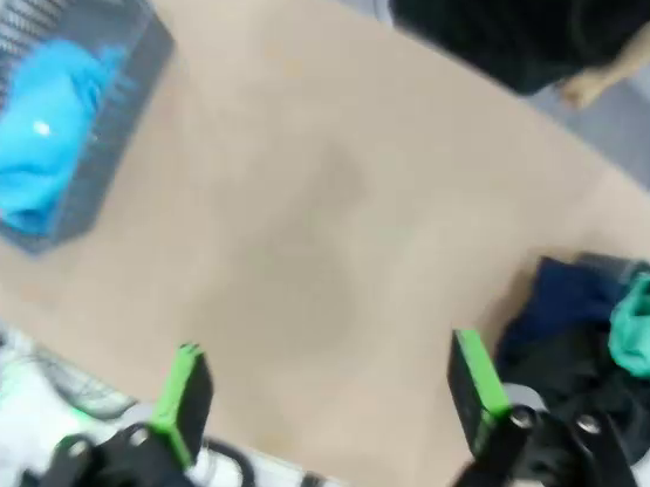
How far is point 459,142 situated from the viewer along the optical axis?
50.5 centimetres

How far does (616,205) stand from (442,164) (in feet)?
0.910

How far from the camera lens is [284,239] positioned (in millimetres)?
514

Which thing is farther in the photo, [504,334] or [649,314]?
[504,334]

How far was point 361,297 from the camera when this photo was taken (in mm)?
521

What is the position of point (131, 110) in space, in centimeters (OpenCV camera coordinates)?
(-22.6, -15.5, 44.7)

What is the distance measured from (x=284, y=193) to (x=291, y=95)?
12.2 cm

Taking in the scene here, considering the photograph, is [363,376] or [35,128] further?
[363,376]

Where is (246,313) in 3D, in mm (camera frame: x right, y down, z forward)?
(-98, 87, 522)

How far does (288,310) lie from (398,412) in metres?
0.203

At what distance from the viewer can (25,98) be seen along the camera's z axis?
39.9cm

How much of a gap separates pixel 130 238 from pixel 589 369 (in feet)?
1.887

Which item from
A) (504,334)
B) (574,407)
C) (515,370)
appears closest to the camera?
(574,407)

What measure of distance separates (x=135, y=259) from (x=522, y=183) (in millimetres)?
512

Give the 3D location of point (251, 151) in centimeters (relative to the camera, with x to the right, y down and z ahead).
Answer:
(-9.0, -11.2, 50.5)

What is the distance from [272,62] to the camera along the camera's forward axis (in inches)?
19.50

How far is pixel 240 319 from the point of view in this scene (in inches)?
20.56

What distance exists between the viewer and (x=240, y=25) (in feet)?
1.609

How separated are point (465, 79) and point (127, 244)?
484 mm

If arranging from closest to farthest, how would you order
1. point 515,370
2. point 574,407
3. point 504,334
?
point 574,407, point 515,370, point 504,334

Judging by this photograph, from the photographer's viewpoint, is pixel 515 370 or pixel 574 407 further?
pixel 515 370

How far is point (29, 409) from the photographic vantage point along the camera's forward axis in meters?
0.639

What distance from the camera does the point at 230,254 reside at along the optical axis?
515mm
